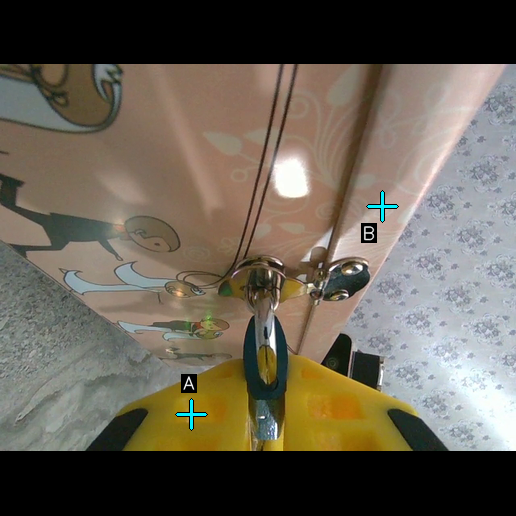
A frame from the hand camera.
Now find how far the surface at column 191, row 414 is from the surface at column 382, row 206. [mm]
The surface at column 382, row 206 and the surface at column 191, row 414 sit about 62 mm from each other.
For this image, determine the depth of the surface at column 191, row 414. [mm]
The estimated depth of the surface at column 191, row 414 from the camera is 72 mm.
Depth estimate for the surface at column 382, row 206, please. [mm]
The range from the camera to the surface at column 382, row 206 is 63 mm.
